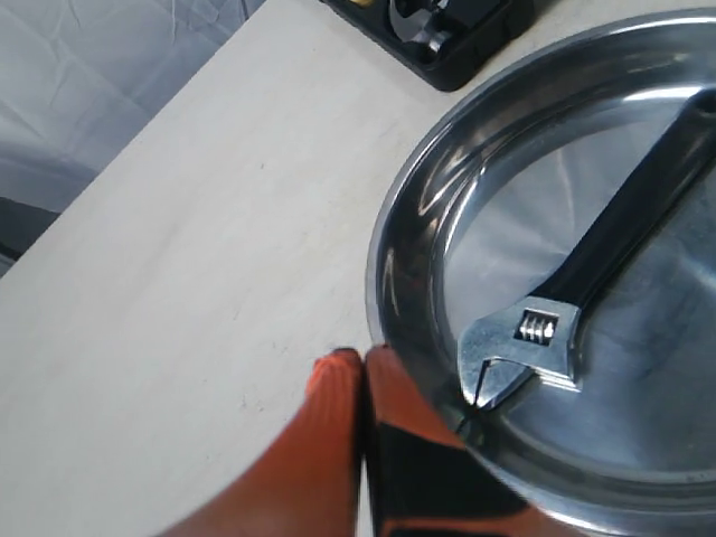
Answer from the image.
Input: What's the camera depth reading for the steel bowl seen at (392,246)?
Output: 281 mm
Input: Is the surface at (197,214) less than 1000 mm out from the lens?
Output: Yes
Input: What's the spatial distance between the adjustable wrench seen at (582,301) and the steel bowl seen at (392,246)?
Output: 92 mm
